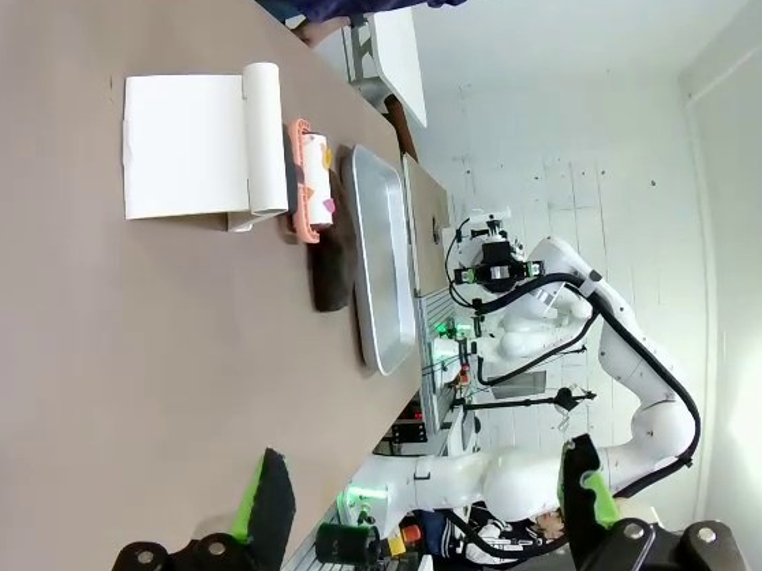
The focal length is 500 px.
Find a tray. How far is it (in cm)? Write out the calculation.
Pixel: (383, 284)
Edges: (370, 151), (393, 371)
Apparent size = √((393 − 370)² + (371 − 151)²) = 221 px
True size ≈ 37.0 cm
Distance from the camera = focal length × true size / apparent size = 500 × 37.0 / 221 = 83.7 cm
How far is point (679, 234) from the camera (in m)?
3.390
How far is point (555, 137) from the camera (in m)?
3.620
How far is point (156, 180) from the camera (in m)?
0.300
